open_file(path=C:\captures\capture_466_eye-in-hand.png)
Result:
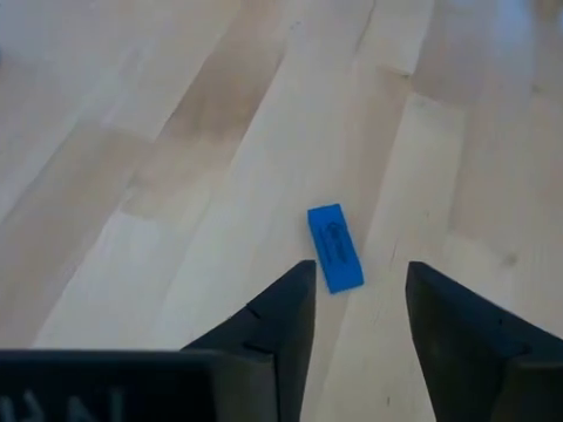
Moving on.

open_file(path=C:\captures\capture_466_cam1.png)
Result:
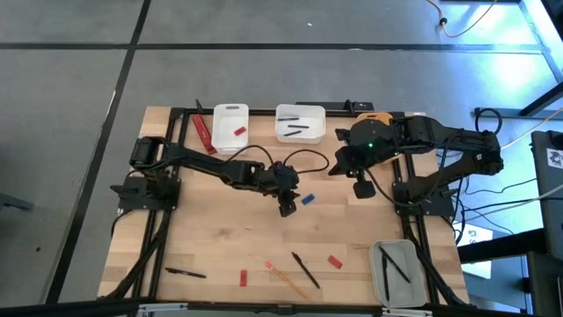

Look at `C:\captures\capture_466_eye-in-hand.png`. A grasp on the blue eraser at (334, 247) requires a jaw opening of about 2 cm.
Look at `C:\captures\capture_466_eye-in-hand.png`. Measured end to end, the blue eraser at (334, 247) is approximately 5 cm.
